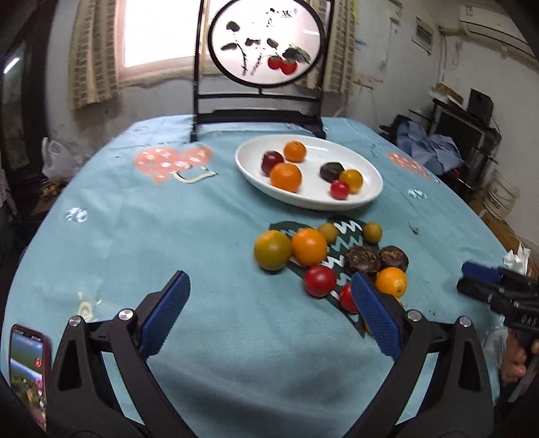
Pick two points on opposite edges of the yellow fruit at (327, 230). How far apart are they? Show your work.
True size ≈ 2.4 cm
Edge pixels: (323, 223), (335, 240)
Size in pixels = sqrt((335 - 323)^2 + (240 - 223)^2) = 21 px
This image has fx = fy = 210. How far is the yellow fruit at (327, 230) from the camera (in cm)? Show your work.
Depth = focal length * true size / size in pixels = 210 * 2.4 / 21 = 24.0 cm
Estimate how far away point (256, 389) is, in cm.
11.0
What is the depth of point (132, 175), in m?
0.30
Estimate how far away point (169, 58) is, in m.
0.82
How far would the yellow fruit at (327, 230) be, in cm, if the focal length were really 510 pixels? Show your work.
Depth = focal length * true size / size in pixels = 510 * 2.4 / 21 = 58.3 cm
